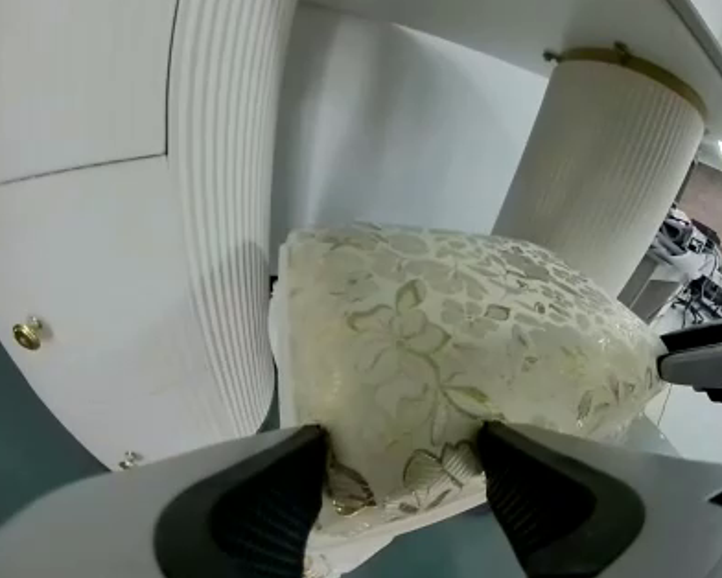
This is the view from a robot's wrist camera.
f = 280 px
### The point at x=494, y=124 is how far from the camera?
497mm.

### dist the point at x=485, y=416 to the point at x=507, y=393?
I'd say 14mm.

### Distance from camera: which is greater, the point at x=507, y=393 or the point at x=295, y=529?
Farther: the point at x=507, y=393

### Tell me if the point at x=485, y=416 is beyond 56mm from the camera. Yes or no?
yes

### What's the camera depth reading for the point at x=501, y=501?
The point at x=501, y=501 sits about 69mm away.

